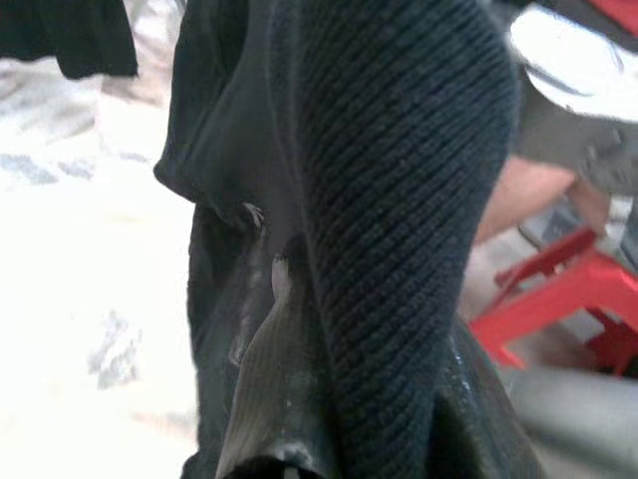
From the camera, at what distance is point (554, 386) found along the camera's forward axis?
0.322 metres

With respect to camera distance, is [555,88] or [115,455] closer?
[555,88]

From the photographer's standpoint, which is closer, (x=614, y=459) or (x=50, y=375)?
(x=614, y=459)

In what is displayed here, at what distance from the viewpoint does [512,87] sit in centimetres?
6.1

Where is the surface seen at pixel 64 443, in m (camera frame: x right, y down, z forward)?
(-0.450, 0.353, 0.704)

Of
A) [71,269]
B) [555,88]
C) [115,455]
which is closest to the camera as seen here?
[555,88]

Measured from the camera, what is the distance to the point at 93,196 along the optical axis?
967 mm

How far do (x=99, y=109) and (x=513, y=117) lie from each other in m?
1.267

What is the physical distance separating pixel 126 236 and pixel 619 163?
0.949m

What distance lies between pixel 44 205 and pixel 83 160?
0.498 ft

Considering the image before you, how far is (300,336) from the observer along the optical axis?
0.061 m

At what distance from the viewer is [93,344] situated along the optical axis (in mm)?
800

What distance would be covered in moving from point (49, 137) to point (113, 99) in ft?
0.675

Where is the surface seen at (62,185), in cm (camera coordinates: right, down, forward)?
(-62.1, -13.8, 96.1)

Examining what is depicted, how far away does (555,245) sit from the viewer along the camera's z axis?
3.236ft

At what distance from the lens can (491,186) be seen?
0.060m

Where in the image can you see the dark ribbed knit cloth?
(398, 200)

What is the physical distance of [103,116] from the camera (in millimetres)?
1090
